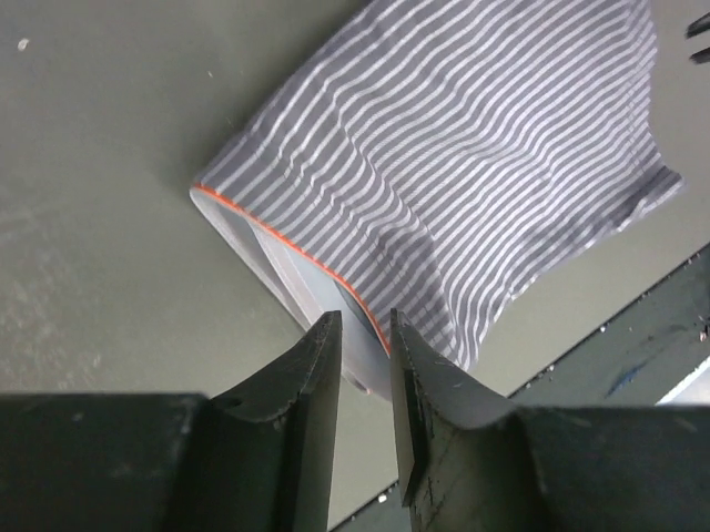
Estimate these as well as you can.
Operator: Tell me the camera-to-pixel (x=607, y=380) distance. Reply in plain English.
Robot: Depth: 13.4 inches.
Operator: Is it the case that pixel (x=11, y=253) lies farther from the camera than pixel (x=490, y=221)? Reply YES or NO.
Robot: NO
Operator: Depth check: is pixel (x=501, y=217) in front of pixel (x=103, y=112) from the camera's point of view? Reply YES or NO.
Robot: NO
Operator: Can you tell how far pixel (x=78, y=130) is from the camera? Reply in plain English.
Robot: It's roughly 6.2 inches from the lens.
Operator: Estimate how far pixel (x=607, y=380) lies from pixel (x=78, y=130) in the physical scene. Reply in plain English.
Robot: That's roughly 14.9 inches.
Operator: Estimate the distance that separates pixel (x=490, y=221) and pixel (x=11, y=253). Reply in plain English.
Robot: ~8.8 inches
